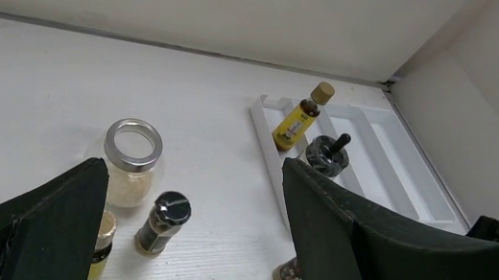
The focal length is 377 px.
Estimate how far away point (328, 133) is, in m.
0.75
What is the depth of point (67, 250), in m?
0.10
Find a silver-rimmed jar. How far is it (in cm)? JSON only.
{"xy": [131, 162], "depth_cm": 42.4}
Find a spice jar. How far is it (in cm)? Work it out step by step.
Location: (160, 222)
Edges: (149, 213), (174, 234)
Size in the image = sqrt((174 - 149)**2 + (234 - 213)**2) = 33 px
True size ~ 3.7 cm
Depth = focal length * true size / size in the image = 377 * 3.7 / 33 = 42.3 cm
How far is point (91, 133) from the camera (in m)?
0.55
